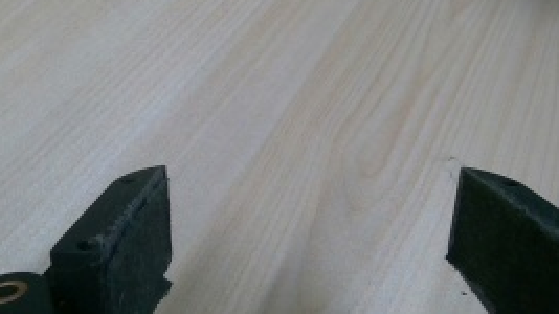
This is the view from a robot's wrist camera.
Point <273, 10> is 0 mm above the work surface.
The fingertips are 28 mm off the work surface.
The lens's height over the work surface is 123 mm.
